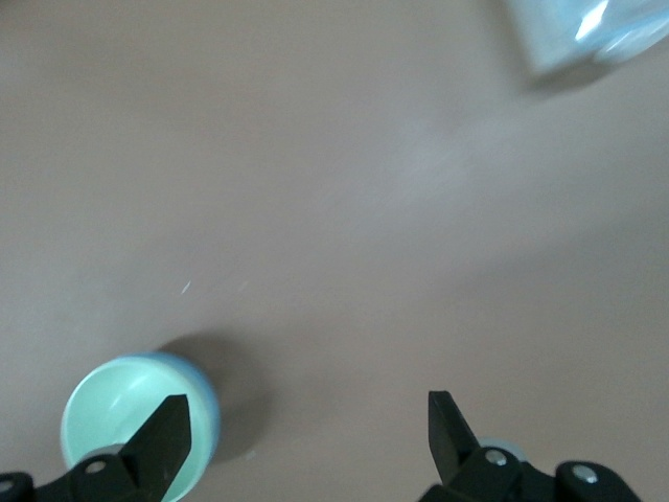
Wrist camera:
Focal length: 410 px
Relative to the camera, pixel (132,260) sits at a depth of 40.6cm.
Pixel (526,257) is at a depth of 41.2cm.
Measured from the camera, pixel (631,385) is 41.2cm away.
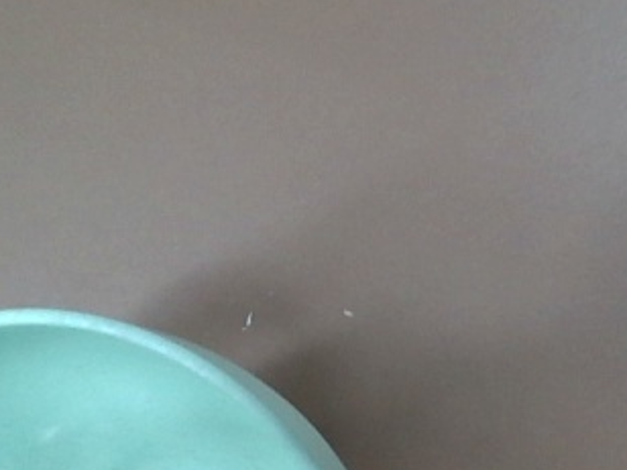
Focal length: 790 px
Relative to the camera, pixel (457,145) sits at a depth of 41.3cm.
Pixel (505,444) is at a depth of 41.1cm.
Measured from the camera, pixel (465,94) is 41.1cm away.
